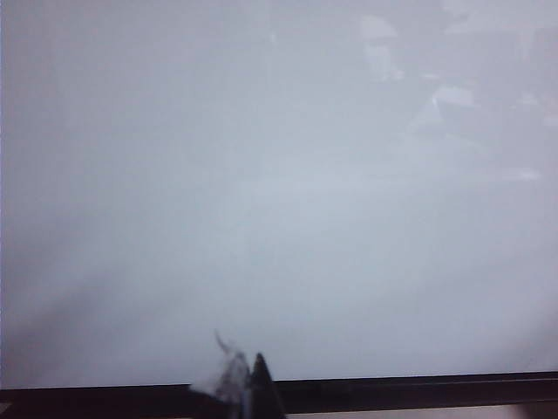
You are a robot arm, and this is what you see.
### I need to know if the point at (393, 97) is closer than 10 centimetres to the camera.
no

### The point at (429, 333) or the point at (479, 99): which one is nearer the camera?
the point at (479, 99)

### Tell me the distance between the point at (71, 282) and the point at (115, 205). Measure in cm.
9.0 centimetres

